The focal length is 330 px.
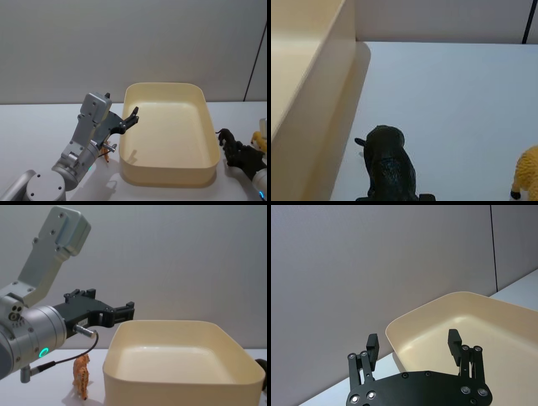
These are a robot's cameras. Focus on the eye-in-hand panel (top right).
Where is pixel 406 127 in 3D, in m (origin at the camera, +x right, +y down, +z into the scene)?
(0.001, 0.022, 0.263)

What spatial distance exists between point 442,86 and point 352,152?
0.358ft

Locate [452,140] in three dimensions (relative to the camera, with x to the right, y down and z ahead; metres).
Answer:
(0.036, 0.031, 0.253)

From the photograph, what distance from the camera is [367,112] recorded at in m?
0.275

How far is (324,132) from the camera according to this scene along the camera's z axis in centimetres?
23.2

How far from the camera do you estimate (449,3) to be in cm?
34.2

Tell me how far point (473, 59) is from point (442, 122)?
9.6cm

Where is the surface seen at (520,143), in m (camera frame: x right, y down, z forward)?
(0.087, 0.033, 0.252)

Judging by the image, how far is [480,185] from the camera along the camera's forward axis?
221mm

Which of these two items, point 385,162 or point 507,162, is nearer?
point 385,162

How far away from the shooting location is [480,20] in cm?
35.3

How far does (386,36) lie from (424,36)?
41 millimetres

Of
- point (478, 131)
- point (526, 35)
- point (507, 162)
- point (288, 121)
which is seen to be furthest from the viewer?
point (526, 35)

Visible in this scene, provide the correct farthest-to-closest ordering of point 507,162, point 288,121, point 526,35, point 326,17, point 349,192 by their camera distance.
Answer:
point 526,35, point 326,17, point 507,162, point 349,192, point 288,121

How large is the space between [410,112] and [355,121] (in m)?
0.046

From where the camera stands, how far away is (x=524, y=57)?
33.7 centimetres

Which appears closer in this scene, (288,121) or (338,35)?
(288,121)

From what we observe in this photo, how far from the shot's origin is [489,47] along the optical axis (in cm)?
35.2

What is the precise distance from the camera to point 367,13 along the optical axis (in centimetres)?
35.3

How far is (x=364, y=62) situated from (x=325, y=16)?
0.060 metres

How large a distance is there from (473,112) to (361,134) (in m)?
0.095

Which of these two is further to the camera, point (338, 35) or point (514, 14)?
point (514, 14)

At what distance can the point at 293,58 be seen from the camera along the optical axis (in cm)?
33.3
